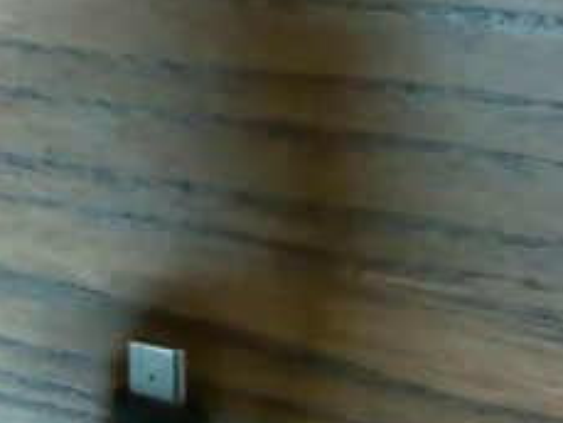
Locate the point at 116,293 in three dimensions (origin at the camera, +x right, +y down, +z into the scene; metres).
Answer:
(-0.021, 0.011, 0.100)

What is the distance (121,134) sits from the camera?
0.097 m

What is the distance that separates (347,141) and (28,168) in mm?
40

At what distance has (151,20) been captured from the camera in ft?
0.309

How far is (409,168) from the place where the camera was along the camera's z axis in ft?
0.319

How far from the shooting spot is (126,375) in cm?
10.2

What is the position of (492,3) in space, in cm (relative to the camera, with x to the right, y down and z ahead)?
(2.3, -2.3, 9.4)

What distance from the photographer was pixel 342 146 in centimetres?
9.7

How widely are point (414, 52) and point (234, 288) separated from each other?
0.035 metres

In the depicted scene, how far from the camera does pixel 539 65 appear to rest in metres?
0.095

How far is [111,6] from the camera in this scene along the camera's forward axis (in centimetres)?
9.4

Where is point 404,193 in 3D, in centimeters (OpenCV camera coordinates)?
(1.4, -0.2, 9.8)

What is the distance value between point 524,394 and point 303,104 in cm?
4.5

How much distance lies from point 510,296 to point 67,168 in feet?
0.185

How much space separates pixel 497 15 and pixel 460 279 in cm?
3.1

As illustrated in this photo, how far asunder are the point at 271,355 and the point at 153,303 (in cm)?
1.6

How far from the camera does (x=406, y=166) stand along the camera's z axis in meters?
0.097

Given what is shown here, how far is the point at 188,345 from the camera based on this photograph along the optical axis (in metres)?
0.101
